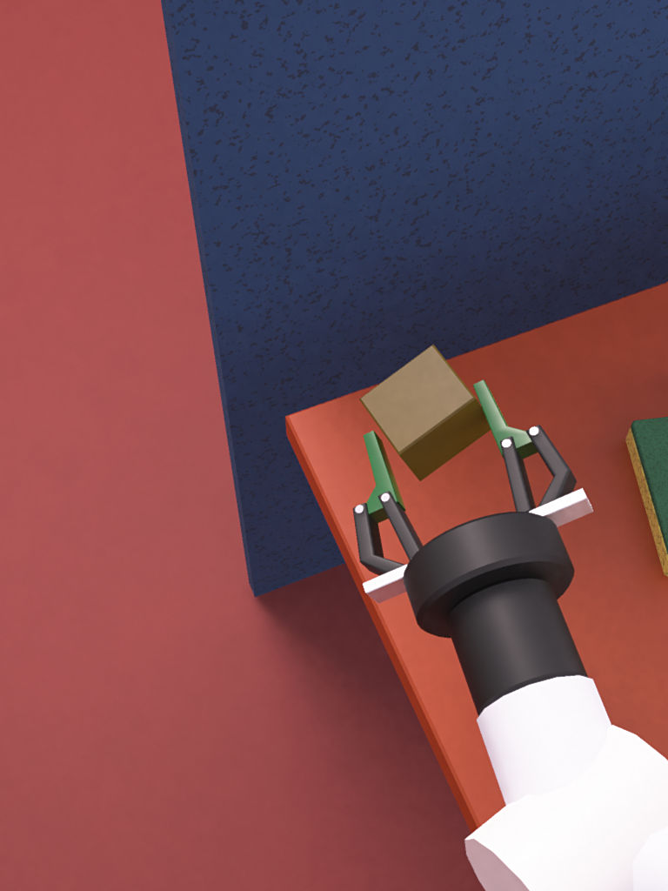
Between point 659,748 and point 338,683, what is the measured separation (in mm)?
684

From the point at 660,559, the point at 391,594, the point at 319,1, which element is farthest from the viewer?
the point at 660,559

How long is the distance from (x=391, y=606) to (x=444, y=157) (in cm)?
35.1

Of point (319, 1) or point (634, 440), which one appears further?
point (634, 440)

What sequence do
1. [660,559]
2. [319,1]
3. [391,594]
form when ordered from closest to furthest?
[391,594], [319,1], [660,559]

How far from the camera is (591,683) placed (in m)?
0.552

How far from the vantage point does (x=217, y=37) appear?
74.5cm

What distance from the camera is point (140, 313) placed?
65.70 inches

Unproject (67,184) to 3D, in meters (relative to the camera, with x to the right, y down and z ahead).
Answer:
(-0.393, -0.384, 1.789)

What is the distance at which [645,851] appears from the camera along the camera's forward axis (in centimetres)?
49.3

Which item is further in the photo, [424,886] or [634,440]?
[424,886]

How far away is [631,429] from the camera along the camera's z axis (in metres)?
0.847

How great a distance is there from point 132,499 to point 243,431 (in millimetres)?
432

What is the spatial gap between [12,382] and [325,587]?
0.511 metres

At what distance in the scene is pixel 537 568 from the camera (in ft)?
1.874

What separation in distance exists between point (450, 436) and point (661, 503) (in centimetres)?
23.7

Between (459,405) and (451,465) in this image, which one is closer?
(459,405)

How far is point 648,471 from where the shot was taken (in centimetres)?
82.2

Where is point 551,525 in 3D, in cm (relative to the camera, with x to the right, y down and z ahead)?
(10.5, 3.9, 58.5)

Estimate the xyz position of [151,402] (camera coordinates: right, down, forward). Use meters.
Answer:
(-0.239, -0.057, 1.595)

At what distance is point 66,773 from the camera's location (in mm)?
1347

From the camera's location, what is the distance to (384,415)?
0.638 metres

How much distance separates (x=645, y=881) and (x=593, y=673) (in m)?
0.290
